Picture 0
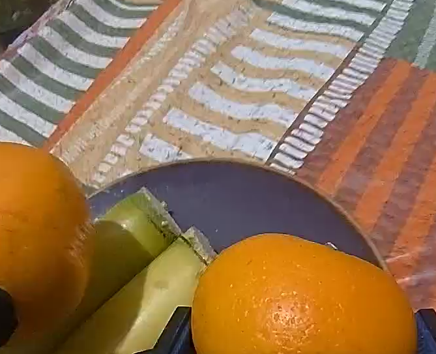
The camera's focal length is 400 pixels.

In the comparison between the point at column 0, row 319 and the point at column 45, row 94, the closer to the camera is the point at column 0, row 319.
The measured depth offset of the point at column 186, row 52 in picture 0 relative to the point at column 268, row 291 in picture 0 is 7.2 inches.
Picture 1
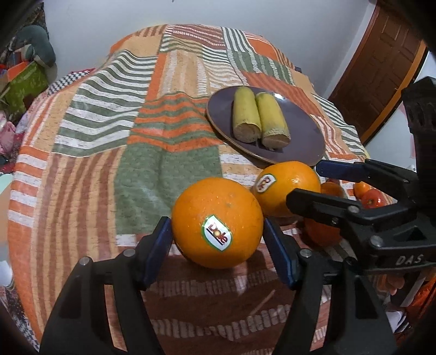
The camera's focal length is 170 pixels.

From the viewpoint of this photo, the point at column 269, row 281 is 4.3 inches away.
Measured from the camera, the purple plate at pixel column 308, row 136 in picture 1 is 9.5 inches away.
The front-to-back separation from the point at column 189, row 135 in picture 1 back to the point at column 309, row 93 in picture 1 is 7.0 inches.
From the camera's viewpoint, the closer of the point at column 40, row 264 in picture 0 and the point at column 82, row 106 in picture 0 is the point at column 40, row 264 in picture 0.
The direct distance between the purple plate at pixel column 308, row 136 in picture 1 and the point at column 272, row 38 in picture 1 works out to 56.9 inches.
